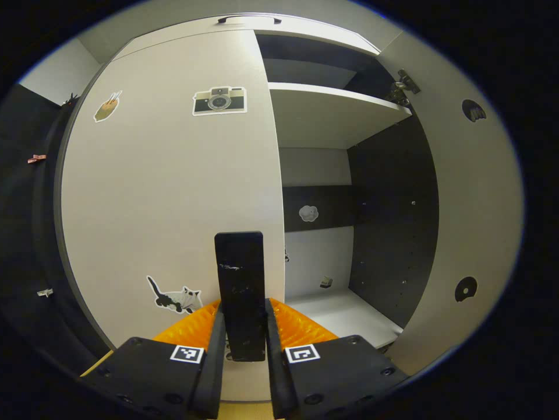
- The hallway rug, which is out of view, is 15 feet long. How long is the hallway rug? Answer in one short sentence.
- The hallway rug is 15 feet long.
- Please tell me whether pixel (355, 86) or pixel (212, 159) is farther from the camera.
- My answer is pixel (355, 86).
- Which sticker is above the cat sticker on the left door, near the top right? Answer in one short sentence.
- The camera sticker is above the cat sticker.
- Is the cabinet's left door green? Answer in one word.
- No
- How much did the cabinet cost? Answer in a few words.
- Can't tell from the photo.
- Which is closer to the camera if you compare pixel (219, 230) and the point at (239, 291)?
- That would be the point at (239, 291).
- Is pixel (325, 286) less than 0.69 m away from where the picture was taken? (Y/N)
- Y
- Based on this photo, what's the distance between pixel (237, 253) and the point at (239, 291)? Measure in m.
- Looks like 0.031 m.
